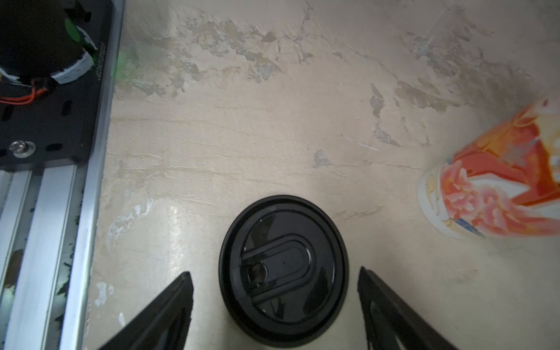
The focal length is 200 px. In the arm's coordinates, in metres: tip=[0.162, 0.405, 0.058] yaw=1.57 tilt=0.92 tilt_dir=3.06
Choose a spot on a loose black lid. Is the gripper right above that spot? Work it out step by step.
Loose black lid: at (285, 302)
Going straight down, the gripper lands at: (272, 283)
Offset right in the picture ≈ 0.008 m
Offset up in the picture ≈ -0.010 m
Picture right, in the arm's axes = (cos(yaw), sin(yaw)) = (cos(1.57), sin(1.57)) = (0.001, 1.000)
Picture up, in the arm's axes = (-sin(yaw), cos(yaw)) = (-1.000, 0.001)
Move = offset right × picture right + offset up × picture up = 0.008 × (0.001, 1.000) + (-0.010) × (-1.000, 0.001) = (0.010, 0.008) m
Goal = tip + move = (0.162, 0.405) + (0.010, 0.008) = (0.172, 0.413) m
Length of the move = √(0.010² + 0.008²) = 0.013 m
Lined up (within 0.02 m)? 0.013 < 0.02, so yes
